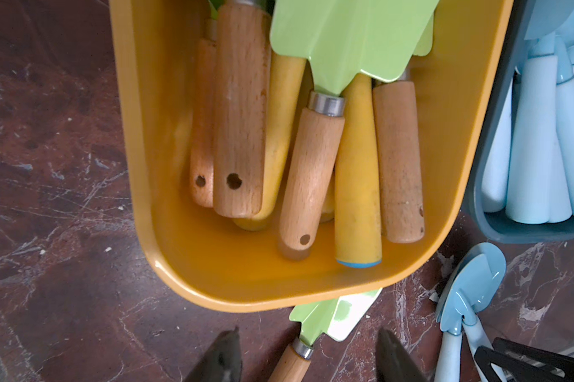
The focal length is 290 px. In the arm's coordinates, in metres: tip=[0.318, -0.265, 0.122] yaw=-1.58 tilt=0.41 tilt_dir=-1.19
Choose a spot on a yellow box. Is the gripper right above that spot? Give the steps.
Yellow box: pixel (221, 265)
Spot straight below the gripper: (253, 229)
Gap right in the picture ≈ -0.022 m
Gap up in the picture ≈ -0.005 m
Picture right, in the arm's axes = (cos(yaw), sin(yaw)) = (cos(-1.58), sin(-1.58)) = (-0.009, -1.000)
Picture up, in the arm's axes = (-sin(yaw), cos(yaw)) = (1.000, -0.009)
Move = gap right × picture right + gap up × picture up = -0.022 × (-0.009, -1.000) + (-0.005) × (1.000, -0.009) = (-0.005, 0.022) m
Goal = tip + move = (0.318, -0.265) + (-0.005, 0.022) = (0.313, -0.243) m
Distance to move = √((-0.005)² + 0.022²) = 0.023 m
Lined up (within 0.02 m)? 0.023 ≥ 0.02, so no
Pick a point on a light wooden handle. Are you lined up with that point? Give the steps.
Light wooden handle: pixel (394, 96)
Spot straight below the gripper: (253, 229)
Gap right in the picture ≈ 0.070 m
Gap up in the picture ≈ 0.072 m
Picture right, in the arm's axes = (cos(yaw), sin(yaw)) = (cos(-1.58), sin(-1.58)) = (-0.009, -1.000)
Picture up, in the arm's axes = (-sin(yaw), cos(yaw)) = (1.000, -0.009)
Move = gap right × picture right + gap up × picture up = 0.070 × (-0.009, -1.000) + 0.072 × (1.000, -0.009) = (0.071, -0.071) m
Goal = tip + move = (0.318, -0.265) + (0.071, -0.071) = (0.389, -0.336) m
Distance to move = √(0.071² + (-0.071)²) = 0.100 m
Lined up (within 0.02 m)? 0.100 ≥ 0.02, so no
